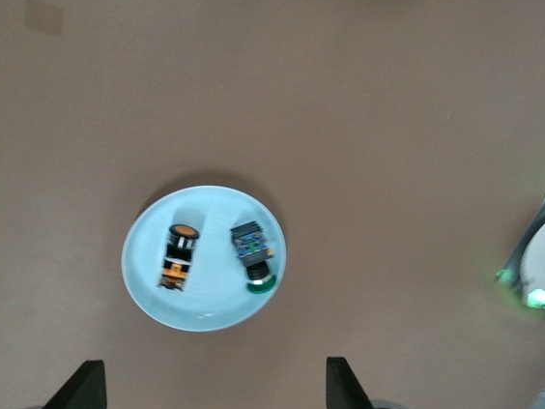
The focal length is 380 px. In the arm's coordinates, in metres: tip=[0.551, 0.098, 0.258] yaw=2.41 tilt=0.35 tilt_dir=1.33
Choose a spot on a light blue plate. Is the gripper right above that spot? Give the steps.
Light blue plate: pixel (215, 301)
Going straight down, the gripper lands at: (189, 189)
Error right in the picture ≈ 0.023 m
Error up in the picture ≈ -0.147 m
Picture right, in the arm's axes = (cos(yaw), sin(yaw)) = (cos(2.41), sin(2.41)) = (-0.744, 0.668)
Picture up, in the arm's axes = (-sin(yaw), cos(yaw)) = (-0.668, -0.744)
Move = error right × picture right + error up × picture up = 0.023 × (-0.744, 0.668) + (-0.147) × (-0.668, -0.744) = (0.081, 0.125) m
Target = tip + move = (0.551, 0.098) + (0.081, 0.125) = (0.632, 0.223) m
Length of the move = √(0.081² + 0.125²) = 0.149 m
Lined up (within 0.02 m)? 0.149 ≥ 0.02, so no
